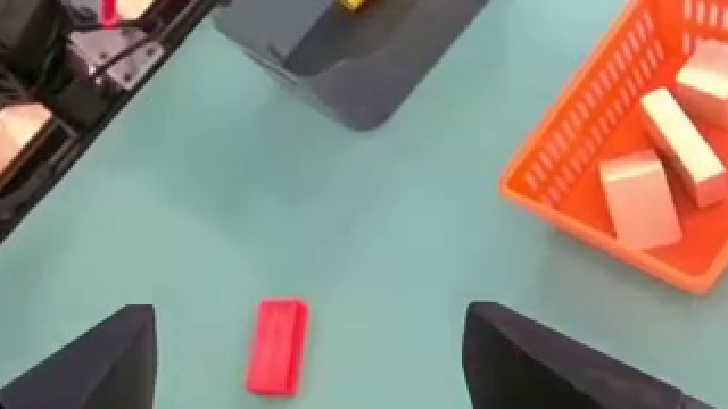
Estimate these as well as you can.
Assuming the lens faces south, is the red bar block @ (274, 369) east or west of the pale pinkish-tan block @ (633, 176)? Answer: east
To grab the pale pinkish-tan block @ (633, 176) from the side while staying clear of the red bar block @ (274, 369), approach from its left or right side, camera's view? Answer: right
